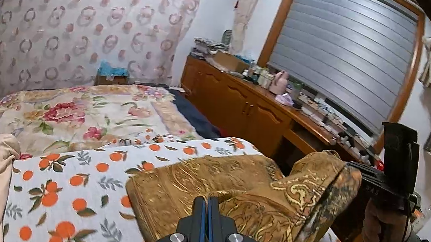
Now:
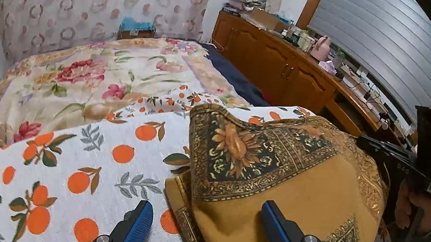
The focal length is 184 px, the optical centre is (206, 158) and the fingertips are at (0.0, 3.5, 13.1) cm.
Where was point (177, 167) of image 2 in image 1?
[133, 175]
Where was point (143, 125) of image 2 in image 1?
[114, 152]
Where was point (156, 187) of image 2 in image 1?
[120, 185]
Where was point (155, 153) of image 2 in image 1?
[121, 167]
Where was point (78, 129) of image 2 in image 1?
[75, 153]
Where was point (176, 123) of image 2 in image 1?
[133, 152]
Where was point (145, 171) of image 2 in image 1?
[114, 176]
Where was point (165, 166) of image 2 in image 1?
[126, 174]
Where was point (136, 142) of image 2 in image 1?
[110, 161]
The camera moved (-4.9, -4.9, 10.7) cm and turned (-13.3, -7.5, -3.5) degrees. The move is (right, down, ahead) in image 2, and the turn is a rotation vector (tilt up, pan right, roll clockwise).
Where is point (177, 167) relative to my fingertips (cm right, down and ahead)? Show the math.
In image 1: (133, 175)
Lens distortion: small
With the camera's turn undone = (133, 175) rotated by (13.3, 7.5, 3.5) degrees = (160, 129)
Disparity in y = 129 - 167 = -38 px
Pixels from centre = 129 - 158 = -29 px
Depth = (focal length * move down - pixels from centre * move ahead) / disparity = (184 * (-4.9) - (-29) * 10.7) / (-38) = (-901.6 - (-310.3)) / (-38) = -591.3 / (-38) = 15.6 cm
Right of the camera = (x - centre x) * depth / focal length = (177 - 206) * 15.6 / 184 = -2.5 cm
Down from the camera = (y - centre y) * depth / focal length = (167 - 158) * 15.6 / 184 = 0.8 cm
From the fingertips = (right, down, depth) - fingertips = (-2.5, 0.8, 15.6) - (0.0, 3.5, 13.1) = (-2.5, -2.7, 2.5) cm
Is that point where the fingertips would close? no
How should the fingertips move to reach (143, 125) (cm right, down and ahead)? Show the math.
In image 1: (114, 152)
Lens distortion: small
With the camera's turn undone = (114, 152) rotated by (13.3, 7.5, 3.5) degrees = (141, 105)
Disparity in y = 105 - 125 = -20 px
Pixels from centre = 105 - 158 = -53 px
Depth = (focal length * move down - pixels from centre * move ahead) / disparity = (184 * (-4.9) - (-53) * 10.7) / (-20) = (-901.6 - (-567.1)) / (-20) = -334.5 / (-20) = 16.7 cm
Right of the camera ≈ -6.1 cm
Down from the camera ≈ -3.2 cm
From the fingertips = (right, down, depth) - fingertips = (-6.1, -3.2, 16.7) - (0.0, 3.5, 13.1) = (-6.1, -6.7, 3.6) cm
Is that point where the fingertips would close? no
